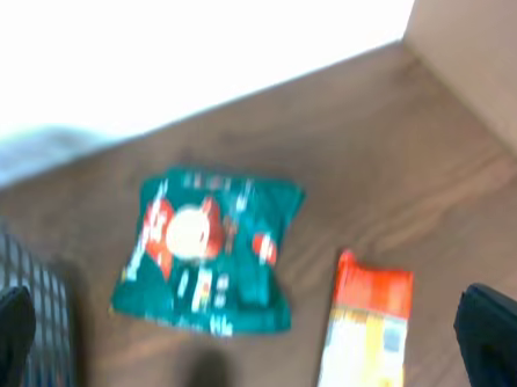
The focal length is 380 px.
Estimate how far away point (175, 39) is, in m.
0.536
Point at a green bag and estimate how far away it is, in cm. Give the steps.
Position in the image: (197, 283)
Endpoints: (198, 329), (219, 174)
Apparent size = sqrt((219 - 198)^2 + (329 - 174)^2) = 156 px
Physical size ≈ 18.9 cm
Distance from the camera = focal length * physical size / apparent size = 380 * 18.9 / 156 = 46.0 cm
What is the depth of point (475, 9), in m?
0.541
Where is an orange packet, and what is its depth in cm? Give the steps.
Position in the image: (362, 367)
Endpoints: (330, 320), (406, 328)
Apparent size = sqrt((406 - 330)^2 + (328 - 320)^2) = 76 px
Physical size ≈ 8.6 cm
Distance from the camera = focal length * physical size / apparent size = 380 * 8.6 / 76 = 43.0 cm
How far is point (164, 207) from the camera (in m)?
0.478
